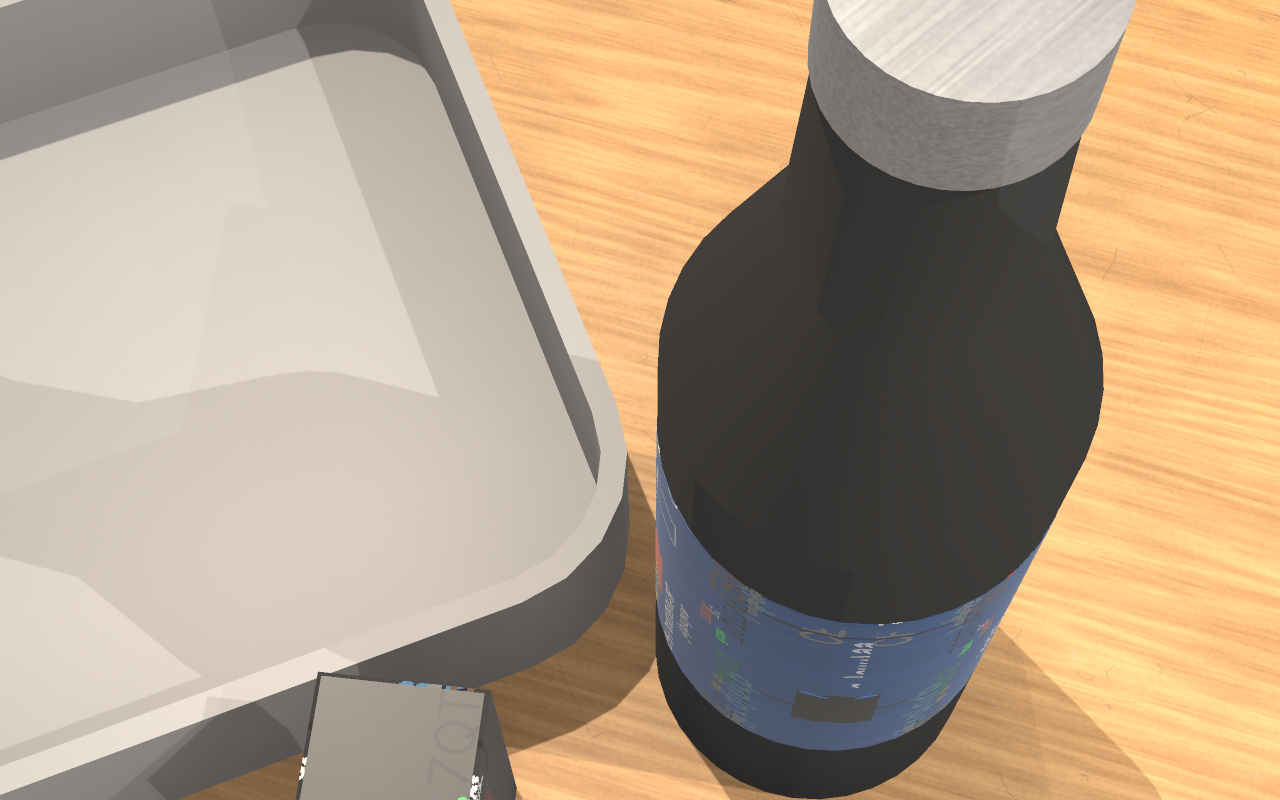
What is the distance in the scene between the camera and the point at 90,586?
16.36 inches

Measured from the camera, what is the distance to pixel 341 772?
0.33 m

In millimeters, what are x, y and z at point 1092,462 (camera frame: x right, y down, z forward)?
(91, 13, 428)

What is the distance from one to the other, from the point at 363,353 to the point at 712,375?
0.18 metres

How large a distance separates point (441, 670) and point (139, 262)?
0.12m

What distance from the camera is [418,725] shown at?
0.33 m

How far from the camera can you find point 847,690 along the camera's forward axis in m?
0.33

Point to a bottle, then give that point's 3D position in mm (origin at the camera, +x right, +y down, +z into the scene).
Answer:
[877, 390], at (28, -1, 249)

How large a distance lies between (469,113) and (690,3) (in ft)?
0.26

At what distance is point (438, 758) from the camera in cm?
33.1

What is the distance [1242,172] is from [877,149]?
26.8 cm

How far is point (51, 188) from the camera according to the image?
45.0 centimetres

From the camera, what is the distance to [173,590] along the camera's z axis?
415mm

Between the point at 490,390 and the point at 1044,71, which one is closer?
the point at 1044,71

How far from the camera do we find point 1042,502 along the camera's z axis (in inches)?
10.84

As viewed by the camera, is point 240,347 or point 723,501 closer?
point 723,501

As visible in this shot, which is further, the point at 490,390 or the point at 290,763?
the point at 490,390

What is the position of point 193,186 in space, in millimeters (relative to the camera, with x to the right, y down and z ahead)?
(-94, -45, 450)
